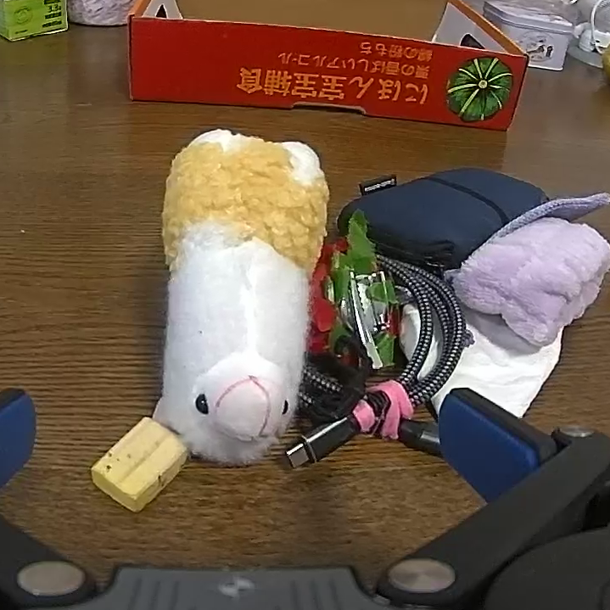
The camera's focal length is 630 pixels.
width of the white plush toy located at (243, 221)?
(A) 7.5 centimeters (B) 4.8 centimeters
(B)
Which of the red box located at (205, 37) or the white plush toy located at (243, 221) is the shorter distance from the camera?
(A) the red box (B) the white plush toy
(B)
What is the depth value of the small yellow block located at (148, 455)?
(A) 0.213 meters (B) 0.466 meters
(A)
